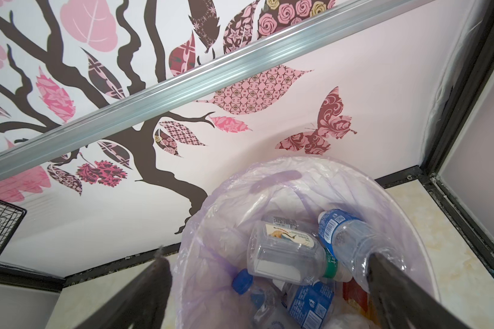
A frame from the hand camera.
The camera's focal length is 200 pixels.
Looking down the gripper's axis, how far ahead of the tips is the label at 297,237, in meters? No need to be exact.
Something like 0.16 m.
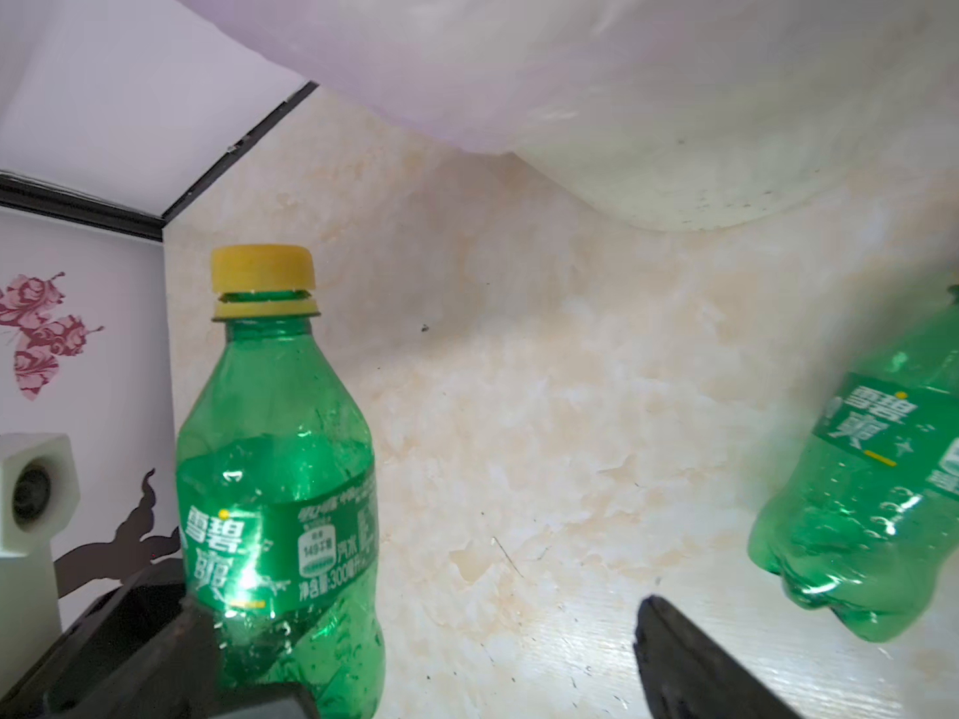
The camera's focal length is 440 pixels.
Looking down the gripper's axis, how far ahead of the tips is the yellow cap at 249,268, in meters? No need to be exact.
Something like 0.06 m.
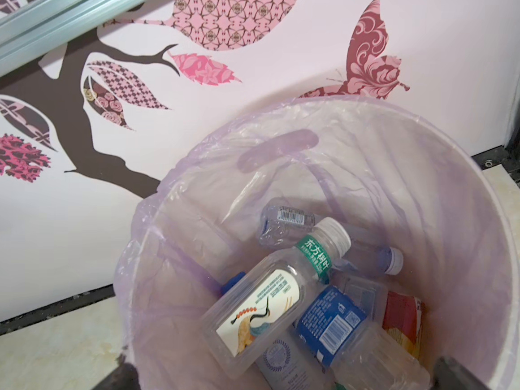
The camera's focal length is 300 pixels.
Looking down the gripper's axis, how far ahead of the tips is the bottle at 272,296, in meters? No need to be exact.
Something like 0.14 m.
